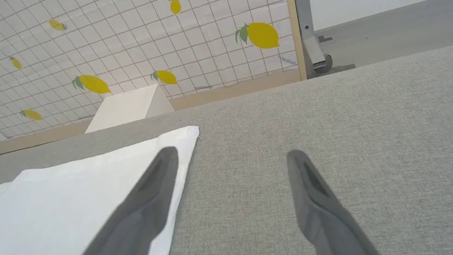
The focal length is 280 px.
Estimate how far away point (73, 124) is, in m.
1.07
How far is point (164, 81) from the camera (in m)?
0.89
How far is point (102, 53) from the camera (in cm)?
83.7
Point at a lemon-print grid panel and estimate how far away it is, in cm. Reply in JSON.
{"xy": [115, 24], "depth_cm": 76.7}
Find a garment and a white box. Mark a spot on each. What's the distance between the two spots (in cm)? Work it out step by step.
Garment: at (31, 232), depth ≈ 29.0 cm
White box: at (127, 105), depth ≈ 87.1 cm
Offset across the image ≈ 20.8 cm
Depth offset = 87.1 − 29.0 = 58.1 cm
Straight-line distance = √(offset across the image² + depth offset²) = √(20.8² + 58.1²) = 61.7 cm
